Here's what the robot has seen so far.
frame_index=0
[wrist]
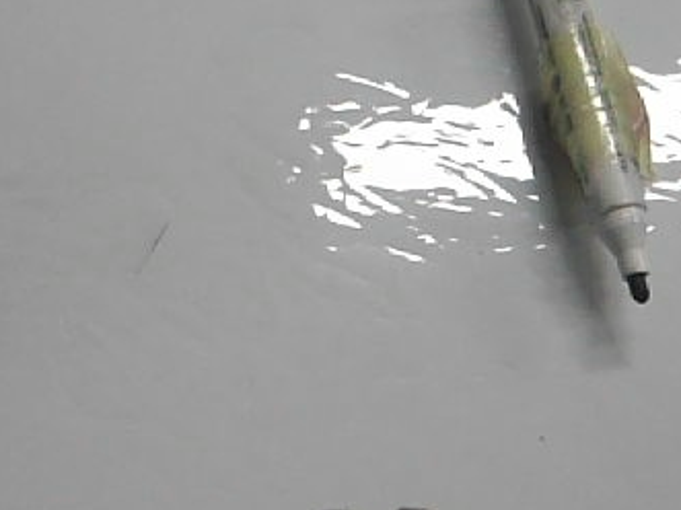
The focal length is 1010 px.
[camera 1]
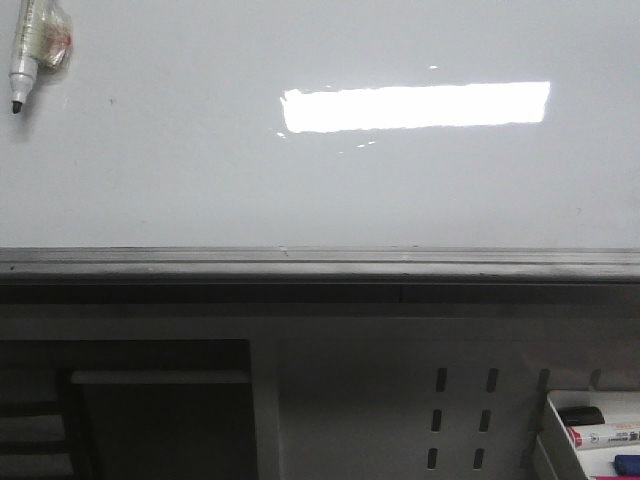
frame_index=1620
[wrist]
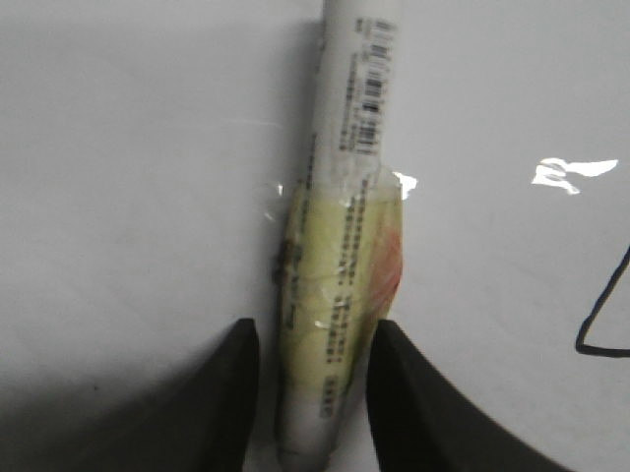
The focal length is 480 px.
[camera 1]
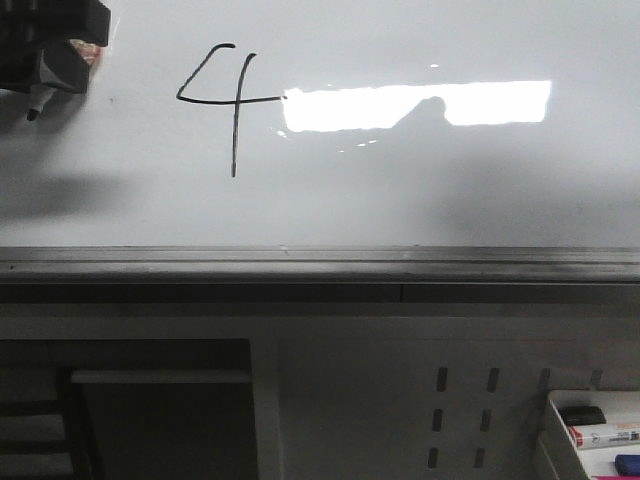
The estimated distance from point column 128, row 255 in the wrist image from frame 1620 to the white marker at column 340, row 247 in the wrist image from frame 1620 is 5.4cm.
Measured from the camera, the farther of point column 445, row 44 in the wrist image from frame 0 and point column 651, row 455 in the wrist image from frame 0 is point column 445, row 44 in the wrist image from frame 0.
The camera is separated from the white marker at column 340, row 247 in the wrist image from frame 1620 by 10.1cm.
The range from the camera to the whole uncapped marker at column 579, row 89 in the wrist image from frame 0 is 28.6cm.
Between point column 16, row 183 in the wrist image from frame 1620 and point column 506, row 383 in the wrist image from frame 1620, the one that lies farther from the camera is point column 506, row 383 in the wrist image from frame 1620.
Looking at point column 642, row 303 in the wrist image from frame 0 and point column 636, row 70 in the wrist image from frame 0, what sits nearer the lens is point column 642, row 303 in the wrist image from frame 0.
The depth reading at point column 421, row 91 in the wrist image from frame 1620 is 12.1cm.
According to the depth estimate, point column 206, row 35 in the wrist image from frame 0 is 31.6cm from the camera.
